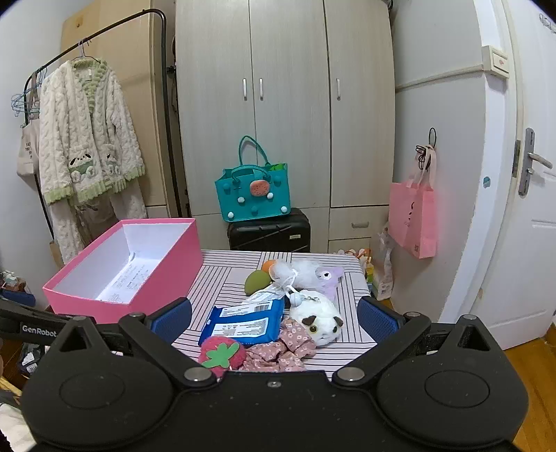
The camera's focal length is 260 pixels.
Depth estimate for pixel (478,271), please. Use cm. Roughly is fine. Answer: Around 70 cm.
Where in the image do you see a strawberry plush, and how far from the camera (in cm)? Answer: (222,355), 31 cm
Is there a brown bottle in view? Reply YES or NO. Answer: NO
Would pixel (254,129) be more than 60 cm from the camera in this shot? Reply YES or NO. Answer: YES
